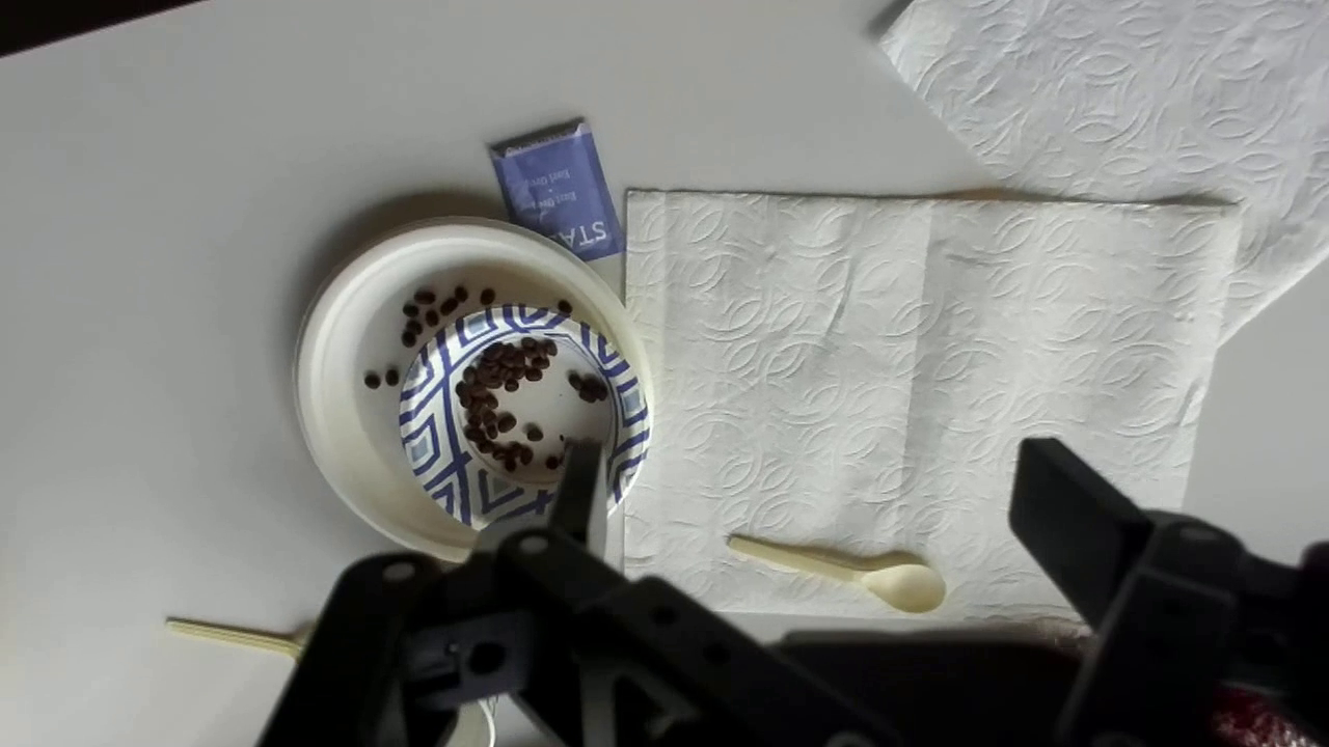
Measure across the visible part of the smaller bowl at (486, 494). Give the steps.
Physical span ≈ 15.1 cm
Edge pixels: (399, 428), (644, 396)
Span in the image = sqrt((644 - 399)^2 + (428 - 396)^2) = 247 px
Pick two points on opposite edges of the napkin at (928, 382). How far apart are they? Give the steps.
Physical span ≈ 22.8 cm
Edge pixels: (924, 556), (933, 200)
Span in the image = sqrt((933 - 924)^2 + (556 - 200)^2) = 356 px
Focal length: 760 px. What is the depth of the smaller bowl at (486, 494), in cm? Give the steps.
Distance = focal length * physical span / span in the image = 760 * 15.1 / 247 = 46.5 cm
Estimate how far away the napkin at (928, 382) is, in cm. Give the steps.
Distance = focal length * physical span / span in the image = 760 * 22.8 / 356 = 48.7 cm
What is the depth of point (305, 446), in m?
0.505
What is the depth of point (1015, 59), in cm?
42.4
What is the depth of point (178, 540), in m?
0.529
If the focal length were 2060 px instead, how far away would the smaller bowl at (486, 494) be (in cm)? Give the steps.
Distance = focal length * physical span / span in the image = 2060 * 15.1 / 247 = 125.9 cm
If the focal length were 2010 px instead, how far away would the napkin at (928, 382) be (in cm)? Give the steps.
Distance = focal length * physical span / span in the image = 2010 * 22.8 / 356 = 128.7 cm
